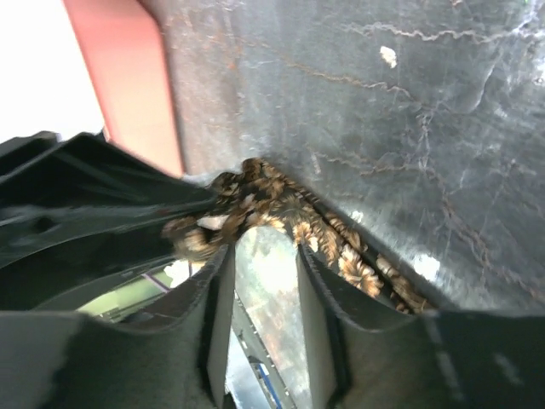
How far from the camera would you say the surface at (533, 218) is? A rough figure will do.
8cm.
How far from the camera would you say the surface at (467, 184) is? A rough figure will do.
10cm.
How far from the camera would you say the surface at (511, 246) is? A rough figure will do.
9cm.
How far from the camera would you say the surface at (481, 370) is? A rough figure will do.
3cm.
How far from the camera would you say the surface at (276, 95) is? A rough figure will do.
18cm.
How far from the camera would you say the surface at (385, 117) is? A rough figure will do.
12cm.
